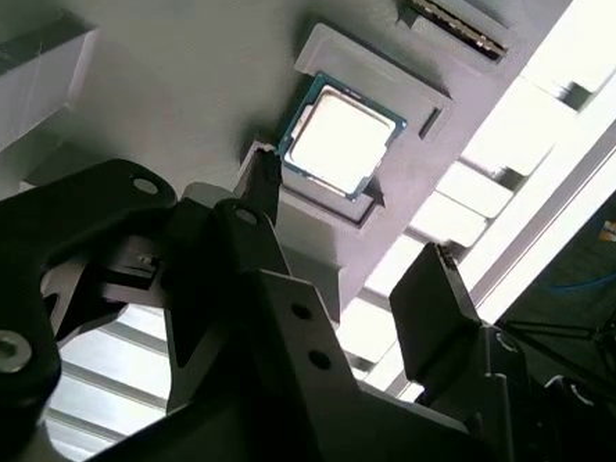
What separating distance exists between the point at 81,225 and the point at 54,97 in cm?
12.3

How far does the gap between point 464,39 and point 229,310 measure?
0.424ft

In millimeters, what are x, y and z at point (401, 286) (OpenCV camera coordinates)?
(27, 16, 157)

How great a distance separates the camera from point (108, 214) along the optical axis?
0.10 metres

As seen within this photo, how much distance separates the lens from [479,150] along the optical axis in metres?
0.23

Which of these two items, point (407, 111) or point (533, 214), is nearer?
point (407, 111)

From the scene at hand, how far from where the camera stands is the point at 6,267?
0.08m

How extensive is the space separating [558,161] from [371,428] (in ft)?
0.63

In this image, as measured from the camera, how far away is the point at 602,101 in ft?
0.71

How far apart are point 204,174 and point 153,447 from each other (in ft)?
0.56

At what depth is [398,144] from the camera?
219 millimetres

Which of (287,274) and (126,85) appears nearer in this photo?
(287,274)

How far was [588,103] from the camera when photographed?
218 millimetres

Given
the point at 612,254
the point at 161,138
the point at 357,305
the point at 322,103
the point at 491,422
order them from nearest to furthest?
1. the point at 491,422
2. the point at 322,103
3. the point at 161,138
4. the point at 357,305
5. the point at 612,254

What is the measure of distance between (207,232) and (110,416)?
0.788 ft

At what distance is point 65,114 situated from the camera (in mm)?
215

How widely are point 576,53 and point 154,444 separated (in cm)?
20.9

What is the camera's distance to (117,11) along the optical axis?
197mm

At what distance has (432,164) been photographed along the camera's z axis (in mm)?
223

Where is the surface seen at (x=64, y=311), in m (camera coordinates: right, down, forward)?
(-0.042, 0.014, 0.094)

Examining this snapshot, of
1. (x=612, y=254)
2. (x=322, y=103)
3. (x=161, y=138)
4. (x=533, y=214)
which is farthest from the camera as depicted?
(x=612, y=254)

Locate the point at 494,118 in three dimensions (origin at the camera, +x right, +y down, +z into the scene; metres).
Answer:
(0.074, -0.045, 0.221)

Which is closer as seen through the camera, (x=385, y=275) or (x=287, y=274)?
(x=287, y=274)
